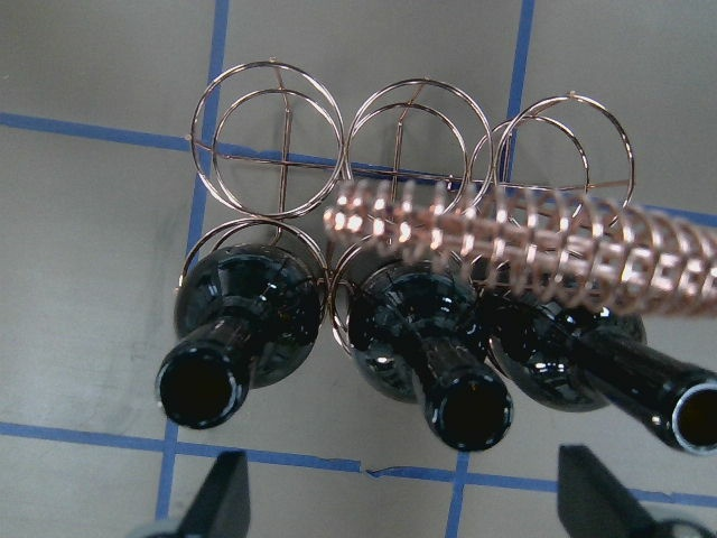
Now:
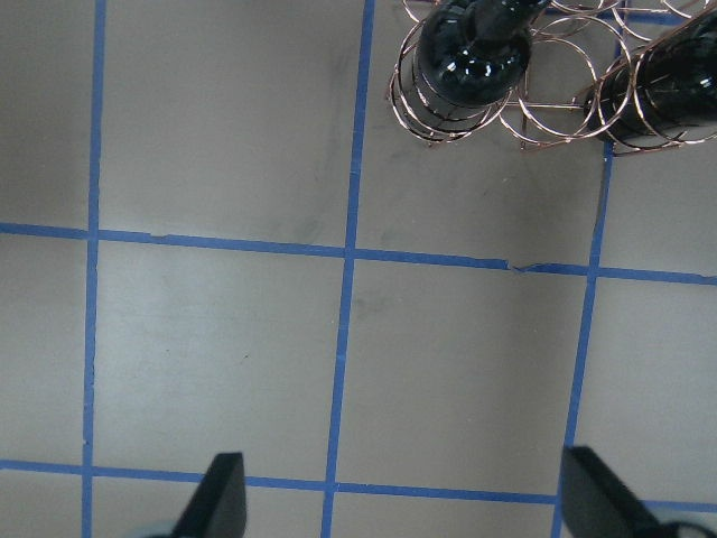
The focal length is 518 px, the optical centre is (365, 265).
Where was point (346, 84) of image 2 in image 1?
[173, 251]
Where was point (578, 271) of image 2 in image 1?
[443, 477]
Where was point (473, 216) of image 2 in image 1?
[320, 410]
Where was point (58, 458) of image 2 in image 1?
out of view
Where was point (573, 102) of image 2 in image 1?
hidden
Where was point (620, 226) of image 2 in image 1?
hidden
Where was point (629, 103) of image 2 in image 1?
hidden
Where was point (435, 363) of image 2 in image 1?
out of view
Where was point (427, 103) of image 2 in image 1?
hidden
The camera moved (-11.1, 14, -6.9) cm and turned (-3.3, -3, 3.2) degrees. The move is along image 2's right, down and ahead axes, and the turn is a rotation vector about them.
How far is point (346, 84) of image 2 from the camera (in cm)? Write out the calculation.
In image 1: (173, 251)
Lens distortion: small
Without the rotation = (173, 251) rotated by (3.3, 3, -3.2) degrees = (202, 231)
Parallax in y = 231 - 84 = 147 px
Pixels from centre = 231 - 265 = -34 px
Depth = (focal length * move down - pixels from centre * move ahead) / parallax = (518 * 14 - (-34) * (-6.9)) / 147 = (7252 - 234.6) / 147 = 7017.4 / 147 = 47.7 cm
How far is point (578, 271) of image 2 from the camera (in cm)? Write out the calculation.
In image 1: (443, 477)
Lens distortion: small
Without the rotation = (443, 477) rotated by (3.3, 3, -3.2) degrees = (480, 439)
Parallax in y = 439 - 271 = 168 px
Pixels from centre = 439 - 265 = 174 px
Depth = (focal length * move down - pixels from centre * move ahead) / parallax = (518 * 14 - 174 * (-6.9)) / 168 = (7252 - (-1200.6)) / 168 = 8452.6 / 168 = 50.3 cm
